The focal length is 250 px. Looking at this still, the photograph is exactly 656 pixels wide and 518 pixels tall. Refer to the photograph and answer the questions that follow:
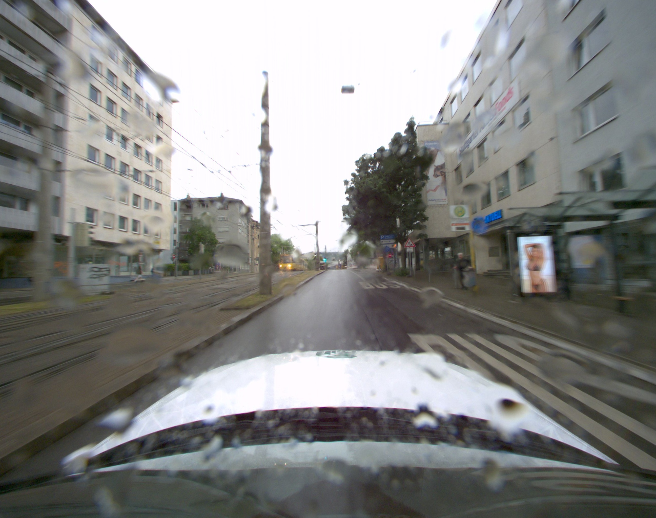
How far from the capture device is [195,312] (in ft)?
23.4

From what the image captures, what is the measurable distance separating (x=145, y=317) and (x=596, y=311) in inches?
440

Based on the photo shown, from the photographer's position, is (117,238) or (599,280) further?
(117,238)

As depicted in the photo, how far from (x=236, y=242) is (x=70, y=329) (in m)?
55.3

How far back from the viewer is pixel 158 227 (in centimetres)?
2976

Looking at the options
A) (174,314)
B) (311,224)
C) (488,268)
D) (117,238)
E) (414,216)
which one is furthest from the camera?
(311,224)

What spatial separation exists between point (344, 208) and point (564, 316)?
16704mm

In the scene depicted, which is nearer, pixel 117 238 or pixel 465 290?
pixel 465 290

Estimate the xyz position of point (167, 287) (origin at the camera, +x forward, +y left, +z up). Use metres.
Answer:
(14.94, 10.03, -1.80)

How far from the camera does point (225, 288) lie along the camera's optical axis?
545 inches

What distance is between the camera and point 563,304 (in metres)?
6.48

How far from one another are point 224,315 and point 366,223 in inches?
636

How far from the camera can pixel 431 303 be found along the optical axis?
817 centimetres

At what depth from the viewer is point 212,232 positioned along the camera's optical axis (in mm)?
52980

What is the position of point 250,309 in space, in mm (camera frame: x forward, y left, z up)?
(6877, 2286, -1439)

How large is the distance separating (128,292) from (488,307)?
1642 centimetres

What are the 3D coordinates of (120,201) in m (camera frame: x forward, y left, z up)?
(24.51, 21.14, 5.47)

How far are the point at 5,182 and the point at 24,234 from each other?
4.45 meters

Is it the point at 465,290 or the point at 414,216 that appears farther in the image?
the point at 414,216

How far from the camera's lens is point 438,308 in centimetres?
732

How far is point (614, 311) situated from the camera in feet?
18.3

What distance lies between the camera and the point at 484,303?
6.96m

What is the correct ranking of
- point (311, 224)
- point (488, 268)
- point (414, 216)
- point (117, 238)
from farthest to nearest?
point (311, 224) → point (117, 238) → point (414, 216) → point (488, 268)
